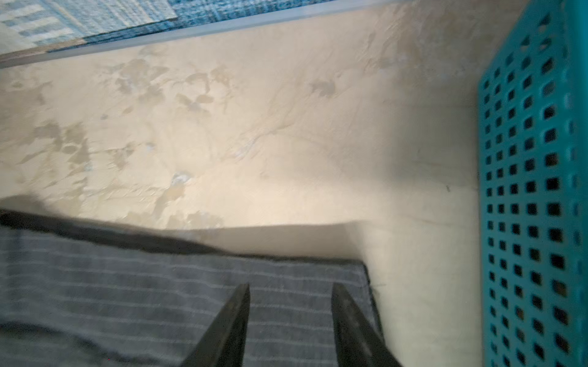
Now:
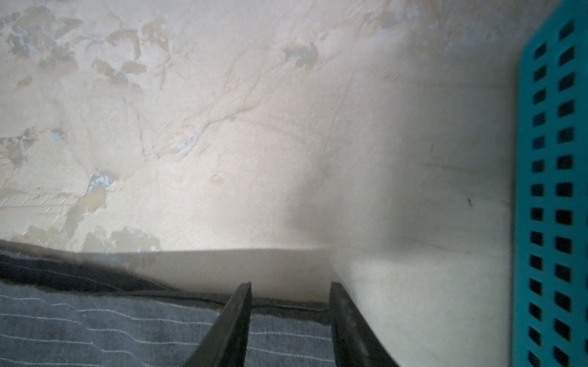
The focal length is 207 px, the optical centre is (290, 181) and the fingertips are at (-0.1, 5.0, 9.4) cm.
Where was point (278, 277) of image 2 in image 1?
[309, 243]
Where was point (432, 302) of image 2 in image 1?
[423, 261]
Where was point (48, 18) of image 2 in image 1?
[145, 67]
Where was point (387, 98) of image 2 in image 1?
[386, 116]
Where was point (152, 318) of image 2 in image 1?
[223, 269]
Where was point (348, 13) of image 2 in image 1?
[356, 58]
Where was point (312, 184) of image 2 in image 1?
[333, 178]
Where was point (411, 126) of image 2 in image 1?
[403, 135]
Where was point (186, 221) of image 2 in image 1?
[242, 206]
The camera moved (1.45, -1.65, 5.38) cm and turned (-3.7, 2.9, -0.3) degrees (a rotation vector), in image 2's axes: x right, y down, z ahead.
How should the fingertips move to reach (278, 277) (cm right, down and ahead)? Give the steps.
In image 1: (309, 243)
Lens distortion: small
Without the rotation = (309, 243) rotated by (3.7, -2.9, 0.3) degrees = (298, 229)
Parallax in y = 229 - 277 = -48 px
Pixels from centre = 229 - 181 = 48 px
Depth = (focal length * move down - pixels from centre * move ahead) / parallax = (207 * (-1.65) - 48 * 5.38) / (-48) = (-341.55 - 258.24) / (-48) = -599.79 / (-48) = 12.5 cm
Right of the camera ≈ -0.7 cm
Down from the camera ≈ 5.4 cm
From the fingertips = (right, down, depth) - fingertips = (-0.7, 5.4, 12.5) - (-0.1, 5.0, 9.4) = (-0.6, 0.4, 3.1) cm
Between the fingers? no
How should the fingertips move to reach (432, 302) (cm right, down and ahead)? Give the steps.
In image 1: (423, 261)
Lens distortion: small
Without the rotation = (423, 261) rotated by (3.7, -2.9, 0.3) degrees = (406, 244)
Parallax in y = 244 - 302 = -58 px
Pixels from centre = 244 - 181 = 63 px
Depth = (focal length * move down - pixels from centre * move ahead) / parallax = (207 * (-1.65) - 63 * 5.38) / (-58) = (-341.55 - 338.94) / (-58) = -680.49 / (-58) = 11.7 cm
Right of the camera ≈ 8.0 cm
Down from the camera ≈ 6.4 cm
From the fingertips = (right, down, depth) - fingertips = (8.0, 6.4, 11.7) - (-0.1, 5.0, 9.4) = (8.1, 1.4, 2.3) cm
Between the fingers? no
